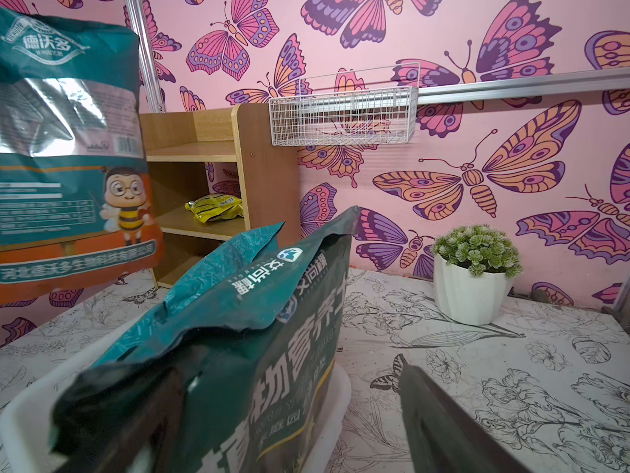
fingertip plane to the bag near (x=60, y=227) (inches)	5.7
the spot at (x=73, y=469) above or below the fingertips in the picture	below
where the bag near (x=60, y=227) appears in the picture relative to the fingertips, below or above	above
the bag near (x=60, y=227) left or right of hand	left
